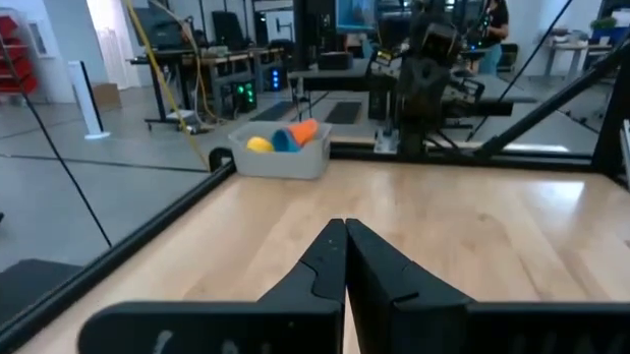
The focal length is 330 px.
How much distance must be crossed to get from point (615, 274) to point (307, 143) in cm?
46.4

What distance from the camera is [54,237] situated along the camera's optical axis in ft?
6.796

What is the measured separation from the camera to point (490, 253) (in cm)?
41.1

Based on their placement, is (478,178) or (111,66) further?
(111,66)

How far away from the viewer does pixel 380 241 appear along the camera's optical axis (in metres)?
0.087

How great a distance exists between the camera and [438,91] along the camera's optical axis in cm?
49.7

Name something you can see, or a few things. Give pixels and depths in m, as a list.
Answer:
- blue cup [282,140]: 0.672 m

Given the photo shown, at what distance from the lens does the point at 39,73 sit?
17.564 ft

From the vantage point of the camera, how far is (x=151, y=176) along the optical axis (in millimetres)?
2930

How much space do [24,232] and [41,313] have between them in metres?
2.465

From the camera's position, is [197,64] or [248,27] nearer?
[197,64]

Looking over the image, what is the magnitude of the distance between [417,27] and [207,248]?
1.565 ft

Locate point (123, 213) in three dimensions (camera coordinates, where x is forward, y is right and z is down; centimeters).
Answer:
(234.5, -137.3, 25.9)

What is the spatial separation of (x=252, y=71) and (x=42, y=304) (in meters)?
5.510

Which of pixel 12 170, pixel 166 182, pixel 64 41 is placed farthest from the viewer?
pixel 64 41

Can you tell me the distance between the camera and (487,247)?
42.3 centimetres

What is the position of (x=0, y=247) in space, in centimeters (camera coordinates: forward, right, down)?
(198.6, -192.0, 43.2)

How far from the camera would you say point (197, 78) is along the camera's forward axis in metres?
4.431
